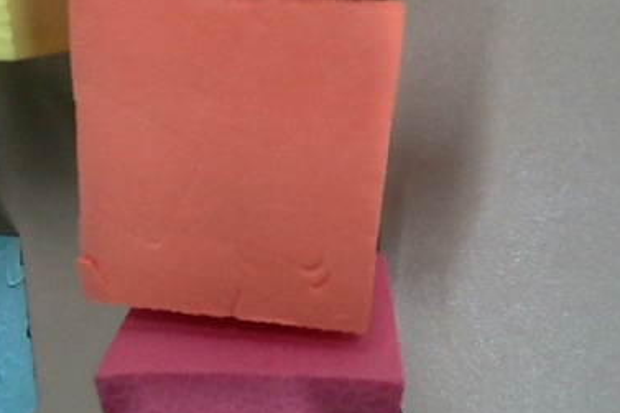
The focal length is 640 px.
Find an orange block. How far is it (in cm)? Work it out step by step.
Pixel: (235, 111)
Endpoints: (77, 150), (384, 167)
Span in pixels = sqrt((384 - 77)**2 + (167 - 150)**2) = 307 px
Actual span ~ 5.5 cm
Depth = focal length * actual span / span in pixels = 640 * 5.5 / 307 = 11.5 cm
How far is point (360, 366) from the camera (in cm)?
12.3
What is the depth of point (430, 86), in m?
0.162
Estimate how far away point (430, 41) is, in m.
0.159
